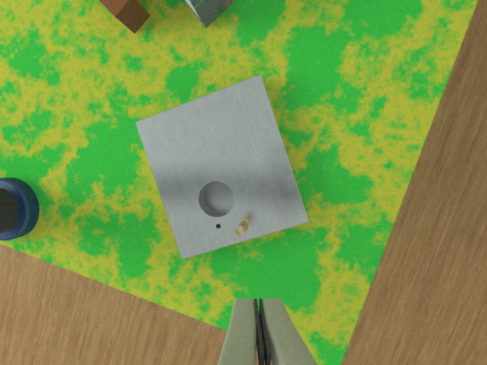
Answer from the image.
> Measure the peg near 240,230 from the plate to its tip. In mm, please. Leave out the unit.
44
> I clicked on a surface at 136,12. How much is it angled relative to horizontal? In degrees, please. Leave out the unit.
90
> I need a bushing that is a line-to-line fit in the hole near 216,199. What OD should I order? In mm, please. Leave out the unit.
45
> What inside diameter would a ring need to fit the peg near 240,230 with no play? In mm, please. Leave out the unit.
11
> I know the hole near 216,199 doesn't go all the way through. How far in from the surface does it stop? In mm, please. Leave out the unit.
26
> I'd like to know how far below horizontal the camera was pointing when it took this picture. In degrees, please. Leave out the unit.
81
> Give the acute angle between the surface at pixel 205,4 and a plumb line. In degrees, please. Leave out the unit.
0
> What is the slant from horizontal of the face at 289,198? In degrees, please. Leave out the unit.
0
